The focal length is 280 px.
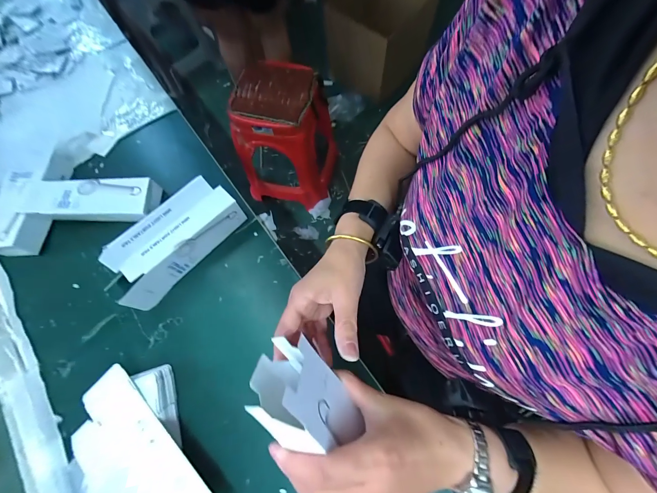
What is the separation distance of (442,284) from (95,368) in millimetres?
488

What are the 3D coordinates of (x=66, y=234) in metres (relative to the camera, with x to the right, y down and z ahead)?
(-0.446, -0.020, 0.475)

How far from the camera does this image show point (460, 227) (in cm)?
22.4

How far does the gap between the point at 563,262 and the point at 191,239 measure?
0.413m

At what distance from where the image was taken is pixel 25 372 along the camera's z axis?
0.407 m

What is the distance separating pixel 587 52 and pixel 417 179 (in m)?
0.138

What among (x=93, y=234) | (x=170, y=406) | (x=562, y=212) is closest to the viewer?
(x=562, y=212)

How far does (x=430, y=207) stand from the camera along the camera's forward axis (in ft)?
0.810

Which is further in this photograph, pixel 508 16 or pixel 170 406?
pixel 170 406

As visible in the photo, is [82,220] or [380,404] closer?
[380,404]

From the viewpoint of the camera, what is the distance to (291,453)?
21.3 cm

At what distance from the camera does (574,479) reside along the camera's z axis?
10.13 inches

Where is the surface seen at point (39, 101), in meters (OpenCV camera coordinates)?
(-0.619, -0.311, 0.596)

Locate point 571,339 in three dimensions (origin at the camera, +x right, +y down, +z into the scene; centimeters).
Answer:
(15.2, 5.8, 17.4)

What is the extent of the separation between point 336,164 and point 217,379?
1106 millimetres

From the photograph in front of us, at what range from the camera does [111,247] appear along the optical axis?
385 millimetres

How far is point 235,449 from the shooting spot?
37.3 cm

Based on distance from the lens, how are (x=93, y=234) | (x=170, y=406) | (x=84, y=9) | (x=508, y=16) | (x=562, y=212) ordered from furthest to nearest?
(x=84, y=9) > (x=93, y=234) > (x=170, y=406) > (x=508, y=16) > (x=562, y=212)

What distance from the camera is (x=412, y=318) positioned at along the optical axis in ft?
1.262

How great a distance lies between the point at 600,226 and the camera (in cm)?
15.0

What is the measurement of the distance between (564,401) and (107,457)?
0.484 meters

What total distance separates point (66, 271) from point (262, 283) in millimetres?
327

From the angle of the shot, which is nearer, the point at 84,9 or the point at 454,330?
the point at 454,330
